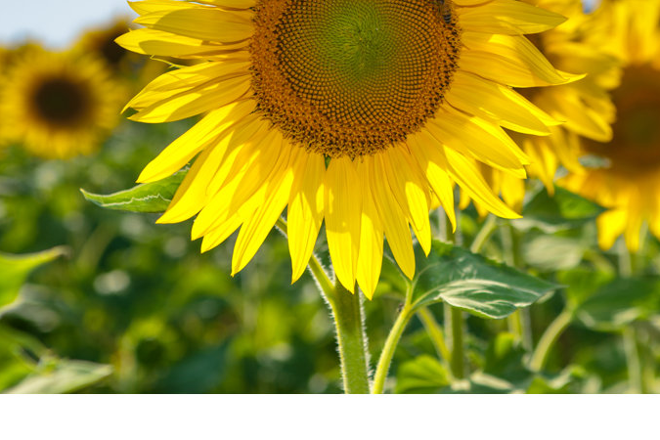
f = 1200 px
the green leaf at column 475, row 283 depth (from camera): 58.5cm
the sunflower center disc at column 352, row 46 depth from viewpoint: 57.0cm
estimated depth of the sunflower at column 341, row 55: 57.0cm
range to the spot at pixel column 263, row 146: 57.7cm
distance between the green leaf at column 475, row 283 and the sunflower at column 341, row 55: 12.9cm
